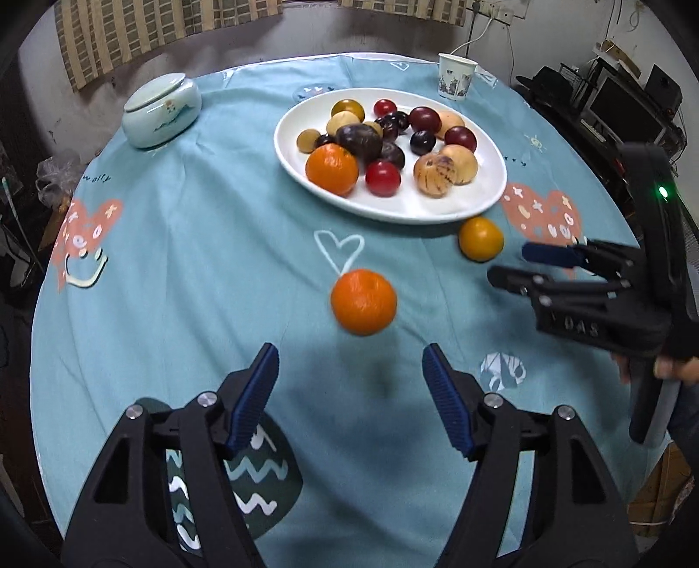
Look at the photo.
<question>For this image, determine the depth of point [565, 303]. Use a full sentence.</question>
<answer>From the lens, point [565, 303] is about 0.108 metres away.</answer>
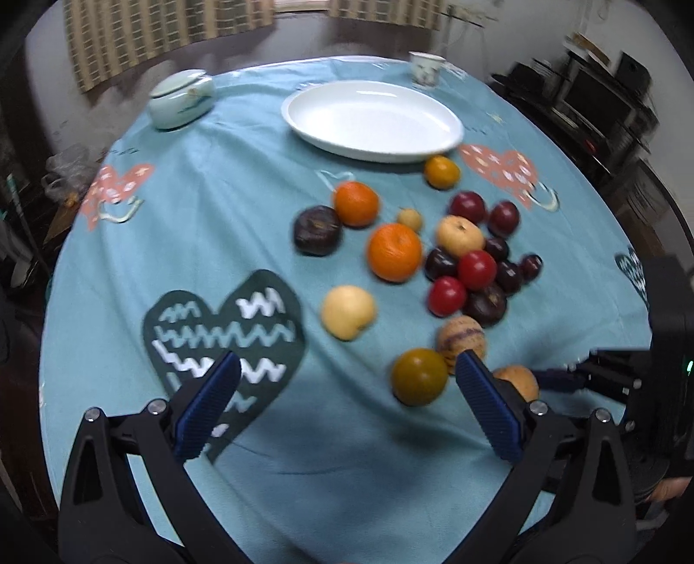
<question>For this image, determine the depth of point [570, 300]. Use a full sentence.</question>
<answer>From the lens, point [570, 300] is about 0.220 metres away.</answer>
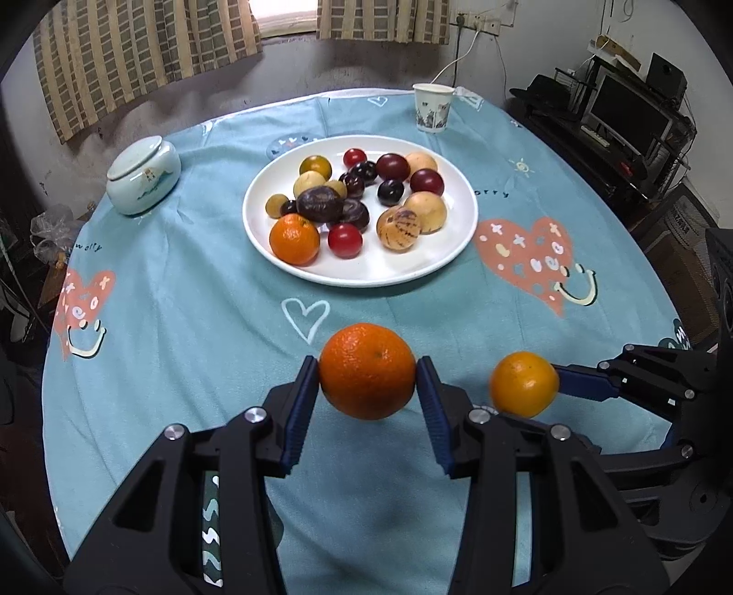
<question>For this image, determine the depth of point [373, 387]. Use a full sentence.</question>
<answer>From the lens, point [373, 387] is about 0.107 metres away.</answer>
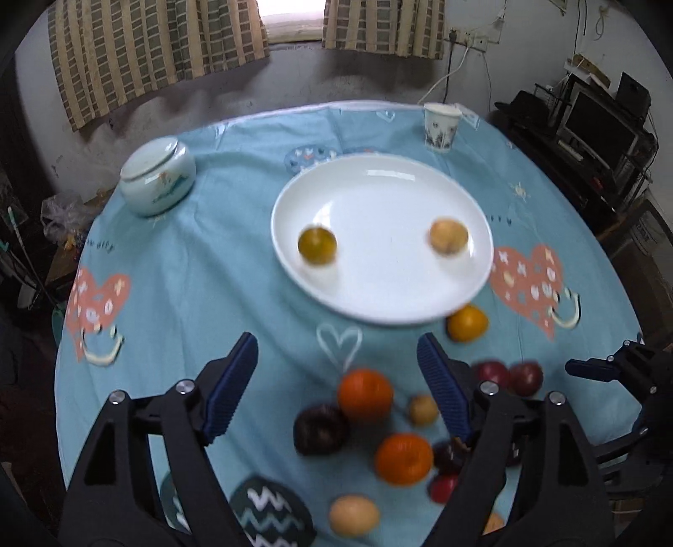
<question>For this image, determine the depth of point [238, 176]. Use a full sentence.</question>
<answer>From the lens, point [238, 176] is about 0.368 metres away.</answer>
